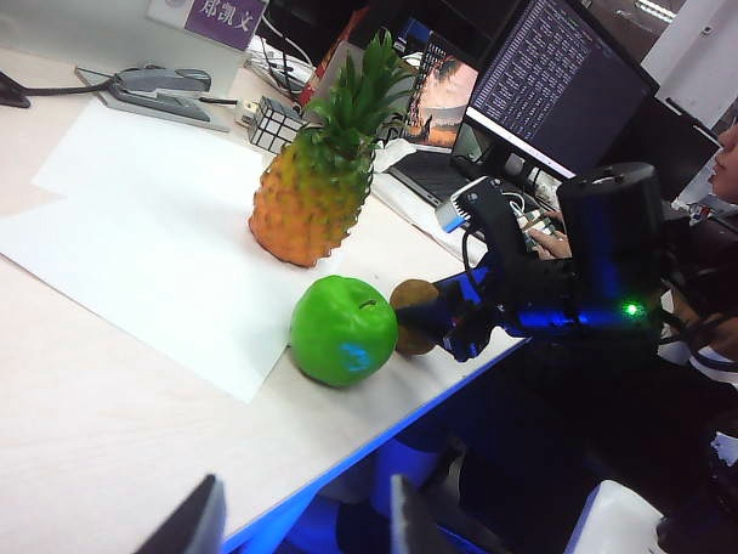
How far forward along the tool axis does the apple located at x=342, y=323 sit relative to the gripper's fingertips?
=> About 24.9 cm.
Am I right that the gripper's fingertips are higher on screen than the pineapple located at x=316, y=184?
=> No.
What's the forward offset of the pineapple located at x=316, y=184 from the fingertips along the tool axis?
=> About 40.5 cm.
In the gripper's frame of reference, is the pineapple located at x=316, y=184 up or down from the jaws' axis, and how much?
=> Down: 9.8 cm.
